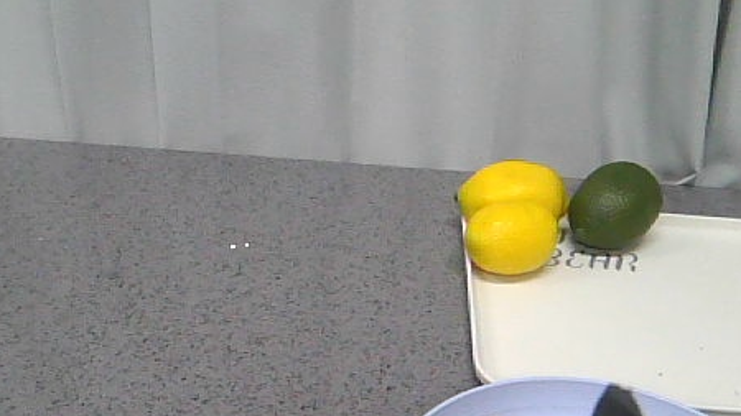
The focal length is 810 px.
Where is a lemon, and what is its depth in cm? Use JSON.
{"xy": [512, 237], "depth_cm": 59.4}
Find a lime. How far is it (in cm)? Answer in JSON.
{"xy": [615, 208], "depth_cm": 63.3}
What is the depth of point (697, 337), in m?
0.568
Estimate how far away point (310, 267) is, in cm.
62.5
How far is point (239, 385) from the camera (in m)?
0.502
